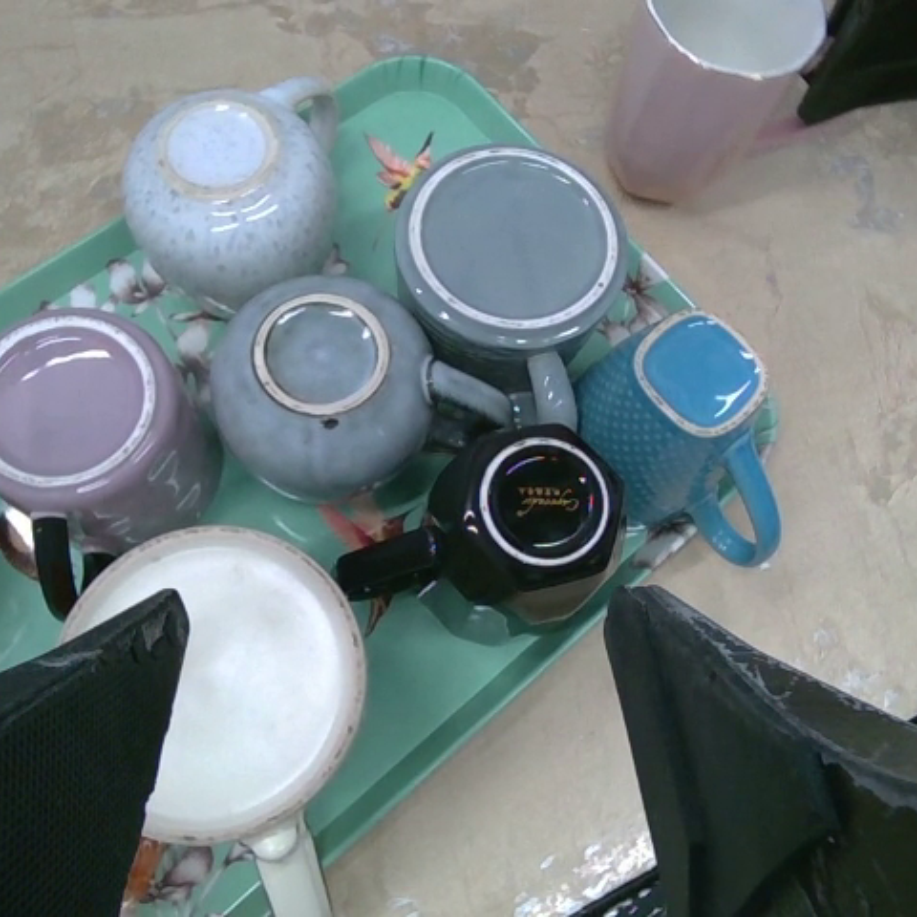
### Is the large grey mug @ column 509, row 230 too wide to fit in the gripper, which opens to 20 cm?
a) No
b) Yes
a

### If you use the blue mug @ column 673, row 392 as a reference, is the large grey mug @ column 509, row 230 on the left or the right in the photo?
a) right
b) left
b

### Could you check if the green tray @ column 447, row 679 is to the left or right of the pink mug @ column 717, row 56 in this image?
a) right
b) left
b

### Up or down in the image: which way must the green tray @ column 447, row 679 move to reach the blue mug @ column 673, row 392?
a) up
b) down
a

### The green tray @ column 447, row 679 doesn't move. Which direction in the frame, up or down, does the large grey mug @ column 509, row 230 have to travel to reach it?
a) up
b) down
b

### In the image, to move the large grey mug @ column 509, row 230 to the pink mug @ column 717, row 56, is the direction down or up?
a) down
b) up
b

